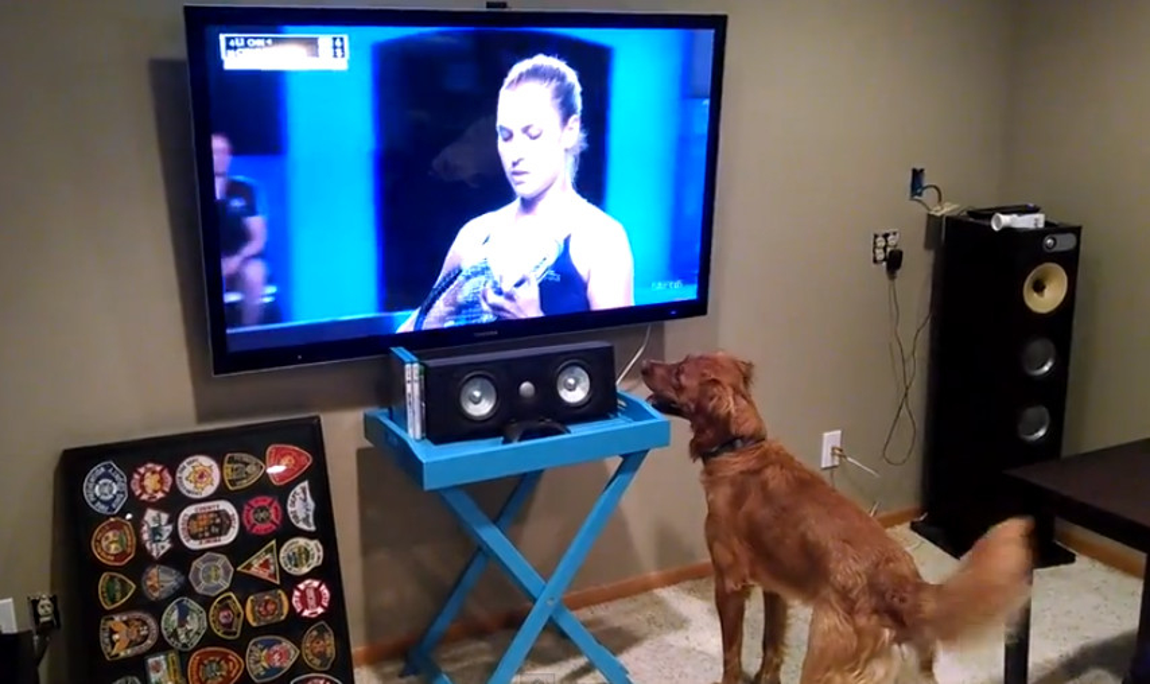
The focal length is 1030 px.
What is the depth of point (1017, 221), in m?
3.152
